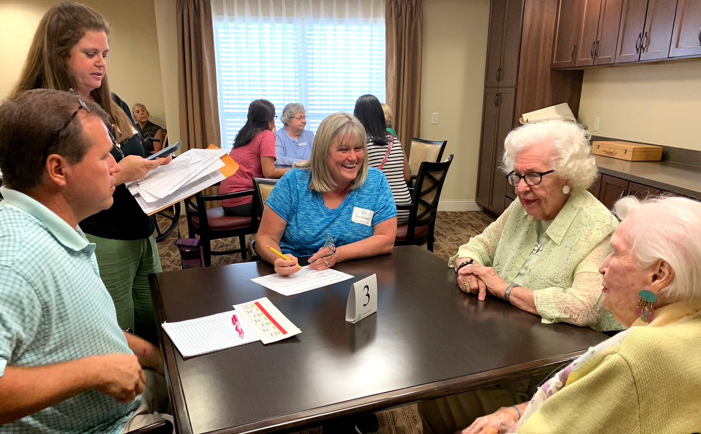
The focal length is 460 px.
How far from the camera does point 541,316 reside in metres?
1.40

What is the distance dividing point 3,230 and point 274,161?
290 centimetres

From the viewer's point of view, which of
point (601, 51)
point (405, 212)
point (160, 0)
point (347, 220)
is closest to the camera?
point (347, 220)

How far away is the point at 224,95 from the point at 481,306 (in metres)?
4.70

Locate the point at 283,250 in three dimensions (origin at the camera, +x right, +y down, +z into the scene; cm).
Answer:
(-30, 15, 207)

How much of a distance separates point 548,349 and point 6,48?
7.45m

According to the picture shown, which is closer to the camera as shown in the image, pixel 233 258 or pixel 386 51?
pixel 233 258

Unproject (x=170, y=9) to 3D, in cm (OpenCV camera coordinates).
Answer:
(-198, -228, 504)

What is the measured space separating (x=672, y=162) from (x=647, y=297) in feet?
11.0

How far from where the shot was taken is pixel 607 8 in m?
3.83

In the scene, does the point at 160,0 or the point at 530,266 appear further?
the point at 160,0

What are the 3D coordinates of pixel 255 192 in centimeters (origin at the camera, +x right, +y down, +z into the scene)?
(-57, -15, 277)

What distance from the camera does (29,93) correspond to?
1.02 m

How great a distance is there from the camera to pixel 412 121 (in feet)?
18.4

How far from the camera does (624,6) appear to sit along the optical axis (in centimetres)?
363

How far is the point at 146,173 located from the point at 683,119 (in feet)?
12.4

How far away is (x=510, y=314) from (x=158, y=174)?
4.60 feet

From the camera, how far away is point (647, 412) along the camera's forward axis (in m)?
0.77

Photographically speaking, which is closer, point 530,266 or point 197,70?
point 530,266

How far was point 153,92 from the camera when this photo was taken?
6.48 meters

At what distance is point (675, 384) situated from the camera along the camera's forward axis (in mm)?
773

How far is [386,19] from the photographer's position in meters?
5.26

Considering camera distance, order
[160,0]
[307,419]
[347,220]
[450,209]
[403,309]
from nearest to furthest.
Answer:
[307,419]
[403,309]
[347,220]
[160,0]
[450,209]
